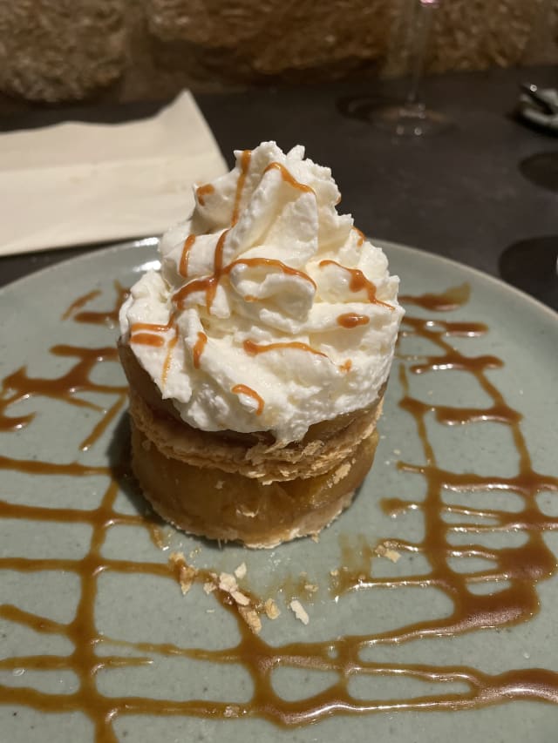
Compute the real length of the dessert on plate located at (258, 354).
approximately 12.3 centimeters
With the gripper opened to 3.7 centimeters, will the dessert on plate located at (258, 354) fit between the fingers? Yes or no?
no
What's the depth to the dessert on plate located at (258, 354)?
approximately 30.6 centimeters
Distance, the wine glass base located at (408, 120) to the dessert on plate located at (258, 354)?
approximately 35.7 centimeters
